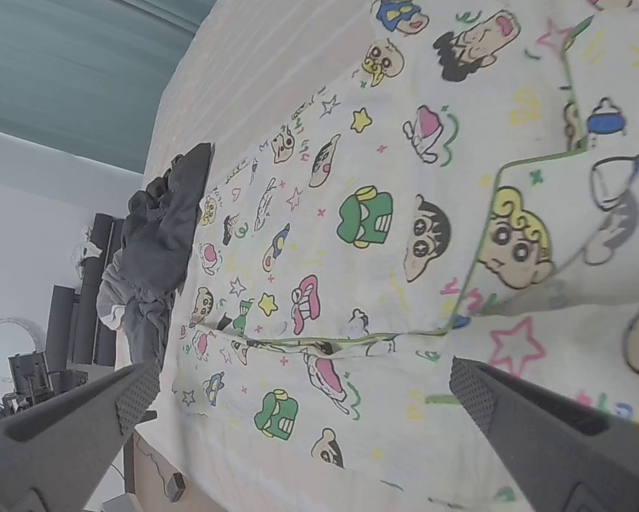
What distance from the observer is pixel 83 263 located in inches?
81.42

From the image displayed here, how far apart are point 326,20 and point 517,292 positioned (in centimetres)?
37.5

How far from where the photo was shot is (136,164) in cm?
235.8

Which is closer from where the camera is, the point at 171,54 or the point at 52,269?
the point at 171,54

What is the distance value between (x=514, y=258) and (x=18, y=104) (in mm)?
2750

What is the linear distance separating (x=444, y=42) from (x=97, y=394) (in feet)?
0.859

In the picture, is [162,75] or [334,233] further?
[162,75]

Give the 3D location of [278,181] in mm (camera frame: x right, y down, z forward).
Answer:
(-46, -83, 342)

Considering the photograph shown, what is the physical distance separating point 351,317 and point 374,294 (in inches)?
1.03

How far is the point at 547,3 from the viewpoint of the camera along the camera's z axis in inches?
4.51

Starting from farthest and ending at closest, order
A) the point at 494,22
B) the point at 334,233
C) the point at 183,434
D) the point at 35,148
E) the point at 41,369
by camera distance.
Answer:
the point at 35,148 → the point at 183,434 → the point at 41,369 → the point at 334,233 → the point at 494,22

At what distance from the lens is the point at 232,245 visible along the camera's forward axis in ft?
1.276

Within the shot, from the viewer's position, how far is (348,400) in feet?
0.677

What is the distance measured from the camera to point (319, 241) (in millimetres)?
267

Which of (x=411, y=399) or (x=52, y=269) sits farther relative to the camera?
(x=52, y=269)

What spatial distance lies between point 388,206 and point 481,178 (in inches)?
2.98

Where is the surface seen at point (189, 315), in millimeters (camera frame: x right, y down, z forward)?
(-207, 100, 481)

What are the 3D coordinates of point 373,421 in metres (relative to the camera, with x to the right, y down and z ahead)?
(0.035, 0.105, 0.191)

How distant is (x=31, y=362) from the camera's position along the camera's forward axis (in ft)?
1.077

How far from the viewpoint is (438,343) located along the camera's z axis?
16.2cm

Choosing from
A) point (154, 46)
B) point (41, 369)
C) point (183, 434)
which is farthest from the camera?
point (154, 46)

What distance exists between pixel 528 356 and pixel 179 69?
1510mm

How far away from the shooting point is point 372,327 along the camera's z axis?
21.5cm
